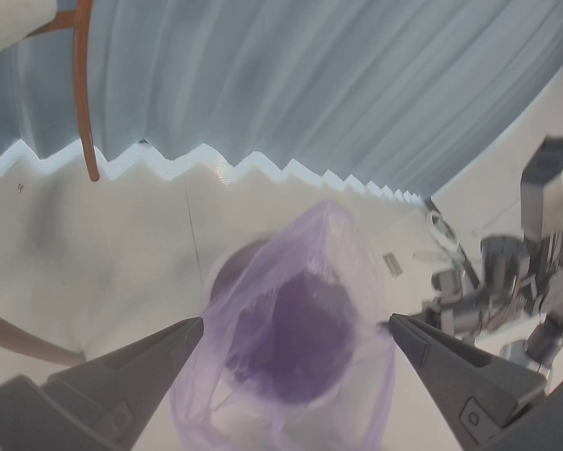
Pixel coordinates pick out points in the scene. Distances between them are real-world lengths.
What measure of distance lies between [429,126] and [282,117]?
77.5 cm

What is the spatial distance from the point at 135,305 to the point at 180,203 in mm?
281

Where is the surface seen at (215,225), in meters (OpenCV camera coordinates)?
(-0.177, -0.001, 0.526)

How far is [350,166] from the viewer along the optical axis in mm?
924

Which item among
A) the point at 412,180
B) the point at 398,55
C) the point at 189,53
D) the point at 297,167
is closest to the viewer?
the point at 189,53

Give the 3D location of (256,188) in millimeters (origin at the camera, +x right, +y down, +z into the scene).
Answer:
(-85, -127, 684)

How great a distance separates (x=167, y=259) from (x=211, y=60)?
1.514 ft

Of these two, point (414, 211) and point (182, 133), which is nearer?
point (182, 133)

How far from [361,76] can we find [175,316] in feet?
2.766

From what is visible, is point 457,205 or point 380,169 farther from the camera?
point 457,205

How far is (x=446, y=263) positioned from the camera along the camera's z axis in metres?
1.312

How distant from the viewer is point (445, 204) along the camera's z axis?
167.0cm

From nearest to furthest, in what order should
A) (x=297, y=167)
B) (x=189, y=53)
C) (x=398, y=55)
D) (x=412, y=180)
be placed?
(x=189, y=53), (x=398, y=55), (x=297, y=167), (x=412, y=180)

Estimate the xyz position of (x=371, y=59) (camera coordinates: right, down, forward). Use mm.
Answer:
(260, -489, 444)

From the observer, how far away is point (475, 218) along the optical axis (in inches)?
56.55

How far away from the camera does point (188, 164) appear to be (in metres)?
0.596

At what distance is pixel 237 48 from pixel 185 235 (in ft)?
1.561

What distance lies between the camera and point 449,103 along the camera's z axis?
2.194 feet

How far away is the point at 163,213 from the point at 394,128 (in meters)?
0.933

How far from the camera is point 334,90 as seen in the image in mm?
525

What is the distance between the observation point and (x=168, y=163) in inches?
22.01

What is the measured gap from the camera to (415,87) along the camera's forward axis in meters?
0.566

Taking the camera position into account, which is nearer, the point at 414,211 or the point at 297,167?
the point at 297,167
